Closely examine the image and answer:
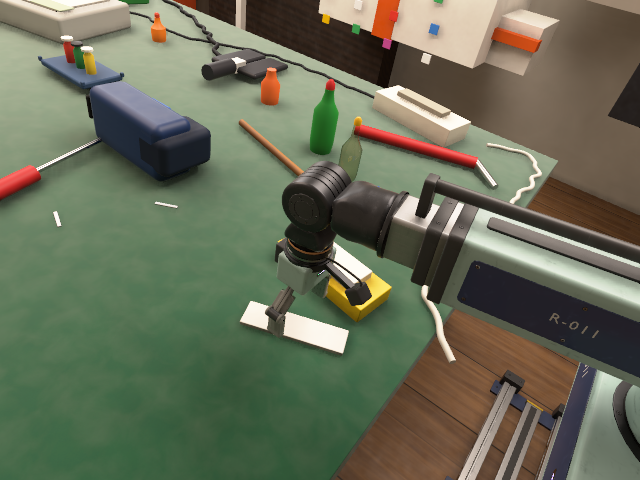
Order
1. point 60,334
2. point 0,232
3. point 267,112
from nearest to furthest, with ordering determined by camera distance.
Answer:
1. point 60,334
2. point 0,232
3. point 267,112

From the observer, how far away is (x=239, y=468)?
0.57 m

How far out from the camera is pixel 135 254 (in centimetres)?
82.3

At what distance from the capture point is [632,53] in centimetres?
240.2

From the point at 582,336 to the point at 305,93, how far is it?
1.26m

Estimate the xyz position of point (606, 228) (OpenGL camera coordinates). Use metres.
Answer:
(1.686, 0.068, -2.576)

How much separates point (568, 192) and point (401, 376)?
8.676ft

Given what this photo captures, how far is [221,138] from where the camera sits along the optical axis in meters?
1.19

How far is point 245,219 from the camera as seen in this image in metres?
0.95

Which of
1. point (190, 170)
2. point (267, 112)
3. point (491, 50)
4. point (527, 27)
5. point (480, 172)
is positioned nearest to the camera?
point (190, 170)

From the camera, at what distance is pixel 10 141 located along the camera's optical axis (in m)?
1.04

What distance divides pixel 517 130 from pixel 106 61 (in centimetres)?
253.5

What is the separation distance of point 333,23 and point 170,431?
2844 millimetres

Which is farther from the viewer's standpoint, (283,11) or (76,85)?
(283,11)

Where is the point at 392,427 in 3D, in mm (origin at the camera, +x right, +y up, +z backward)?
(242, -627, -1463)

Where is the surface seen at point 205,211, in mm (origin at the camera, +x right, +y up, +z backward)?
(-248, 62, -947)

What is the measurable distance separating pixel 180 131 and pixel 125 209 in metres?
0.20

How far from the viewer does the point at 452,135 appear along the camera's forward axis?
4.349 ft

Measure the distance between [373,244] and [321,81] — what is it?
1.24 meters

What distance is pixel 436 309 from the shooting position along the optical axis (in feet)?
2.66

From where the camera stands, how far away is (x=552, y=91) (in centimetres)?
272.0

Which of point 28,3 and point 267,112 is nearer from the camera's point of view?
point 267,112

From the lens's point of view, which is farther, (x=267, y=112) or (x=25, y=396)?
(x=267, y=112)
